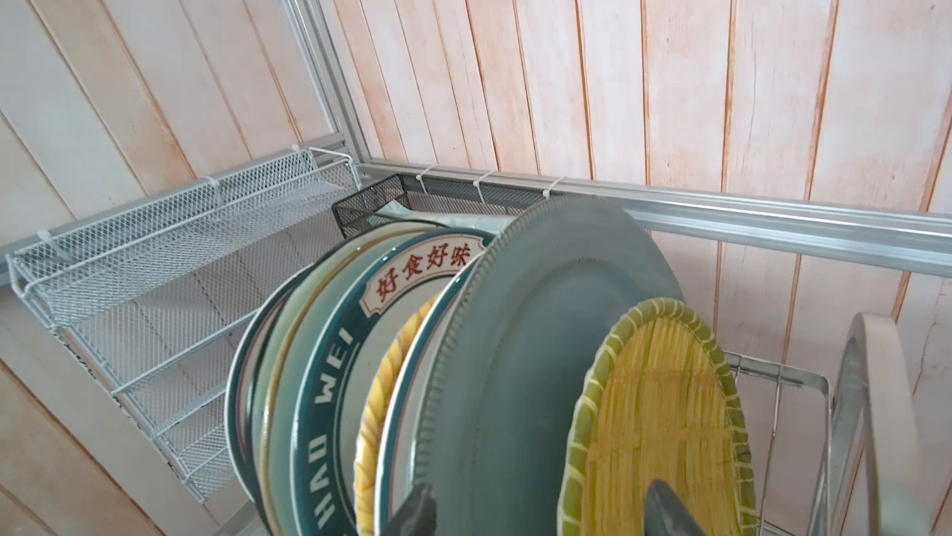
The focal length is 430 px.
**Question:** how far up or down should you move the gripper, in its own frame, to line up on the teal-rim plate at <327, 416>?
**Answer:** 55 mm down

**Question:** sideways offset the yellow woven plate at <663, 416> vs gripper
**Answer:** 58 mm to the right

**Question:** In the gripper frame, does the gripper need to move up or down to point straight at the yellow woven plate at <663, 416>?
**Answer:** down

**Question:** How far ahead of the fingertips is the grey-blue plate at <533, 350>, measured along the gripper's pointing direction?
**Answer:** 81 mm

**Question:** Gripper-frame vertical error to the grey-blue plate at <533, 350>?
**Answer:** 23 mm down

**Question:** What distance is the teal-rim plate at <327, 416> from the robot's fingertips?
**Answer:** 134 mm

